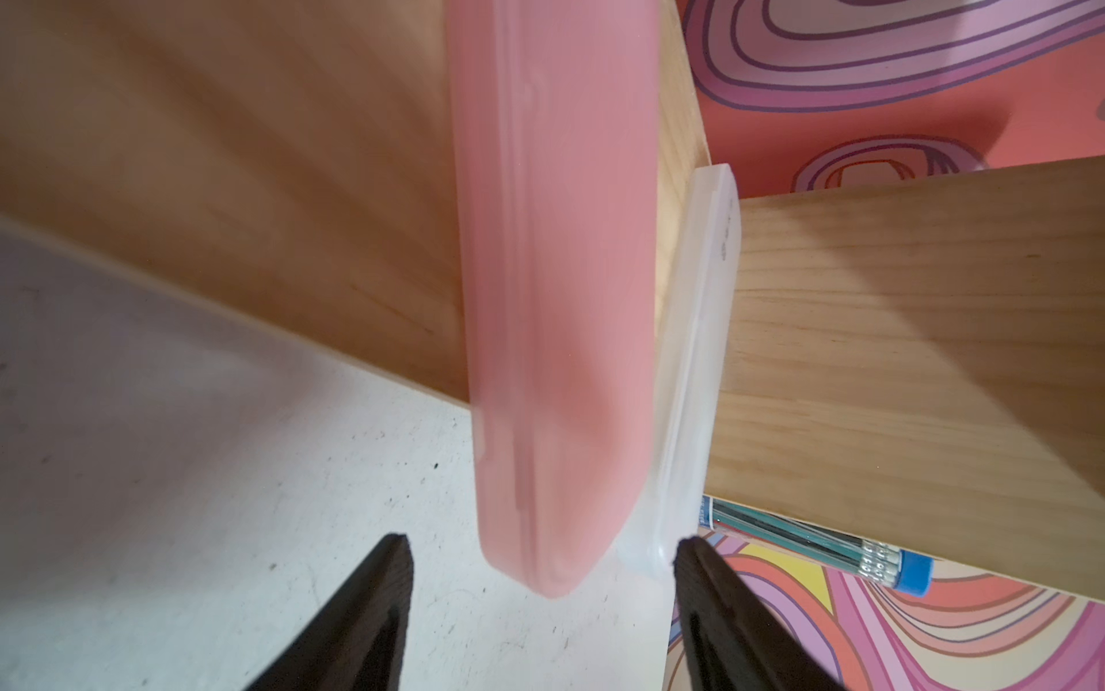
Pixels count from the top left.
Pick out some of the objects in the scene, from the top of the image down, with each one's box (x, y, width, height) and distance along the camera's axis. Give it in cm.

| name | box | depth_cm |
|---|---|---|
| wooden board | [0, 0, 708, 401] | 5.5 |
| wooden board | [707, 158, 398, 441] | 20.1 |

